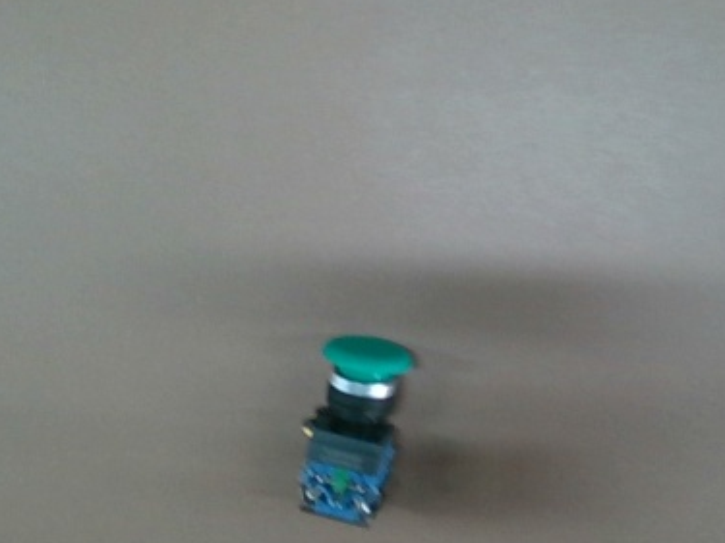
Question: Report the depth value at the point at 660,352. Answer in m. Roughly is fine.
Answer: Maybe 0.32 m.

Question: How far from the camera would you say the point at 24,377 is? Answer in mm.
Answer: About 384 mm.

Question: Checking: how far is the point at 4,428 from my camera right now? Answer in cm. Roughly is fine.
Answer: About 39 cm.

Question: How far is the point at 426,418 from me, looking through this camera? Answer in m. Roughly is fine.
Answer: The depth is 0.34 m.

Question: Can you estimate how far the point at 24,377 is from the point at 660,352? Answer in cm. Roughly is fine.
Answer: About 30 cm, straight-line.

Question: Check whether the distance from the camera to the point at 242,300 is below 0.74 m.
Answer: Yes.

